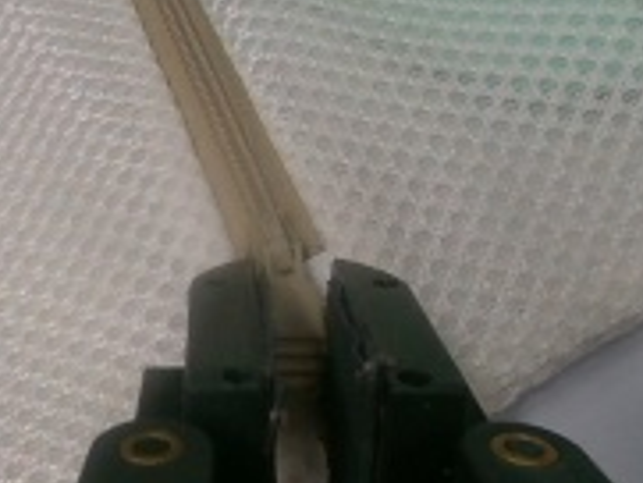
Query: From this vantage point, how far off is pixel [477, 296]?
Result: 12.7 centimeters
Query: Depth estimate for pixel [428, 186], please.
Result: 13.5 centimeters
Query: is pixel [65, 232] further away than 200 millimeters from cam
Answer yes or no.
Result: no
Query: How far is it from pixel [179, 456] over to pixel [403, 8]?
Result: 11.0 centimeters
